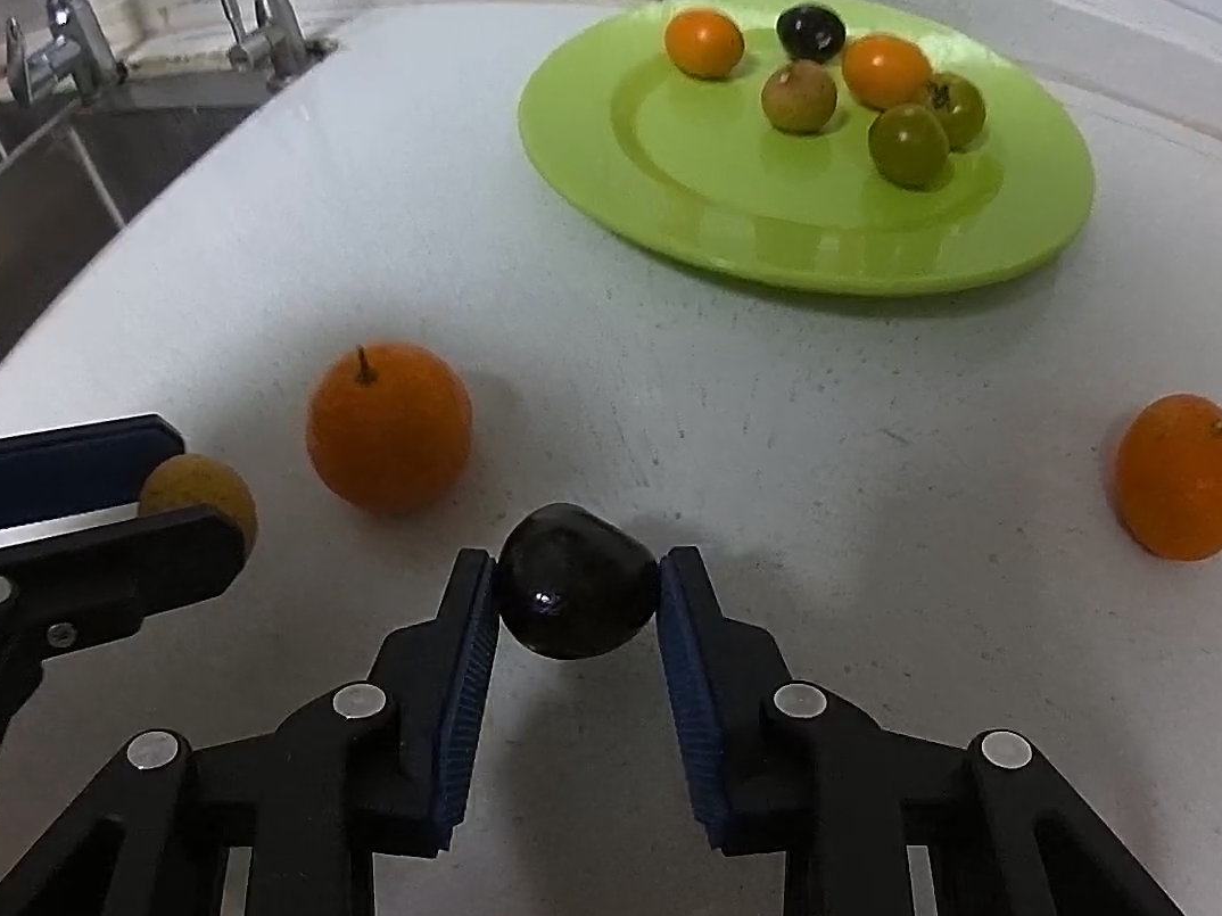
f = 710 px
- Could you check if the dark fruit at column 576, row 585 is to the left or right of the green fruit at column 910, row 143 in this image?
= left
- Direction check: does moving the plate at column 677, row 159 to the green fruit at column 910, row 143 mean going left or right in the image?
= right
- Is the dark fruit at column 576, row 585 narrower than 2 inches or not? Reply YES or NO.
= YES
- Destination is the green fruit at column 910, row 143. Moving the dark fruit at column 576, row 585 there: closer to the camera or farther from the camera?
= farther
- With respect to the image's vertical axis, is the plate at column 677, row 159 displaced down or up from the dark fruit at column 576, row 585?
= up
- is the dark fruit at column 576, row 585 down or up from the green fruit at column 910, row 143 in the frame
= down
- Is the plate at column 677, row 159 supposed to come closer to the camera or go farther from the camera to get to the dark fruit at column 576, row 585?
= closer
